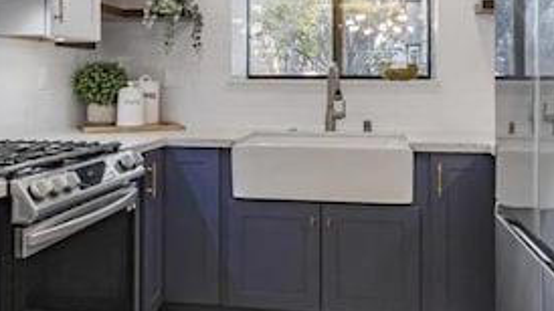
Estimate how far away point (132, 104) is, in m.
3.582
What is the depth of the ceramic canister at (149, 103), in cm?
371.3
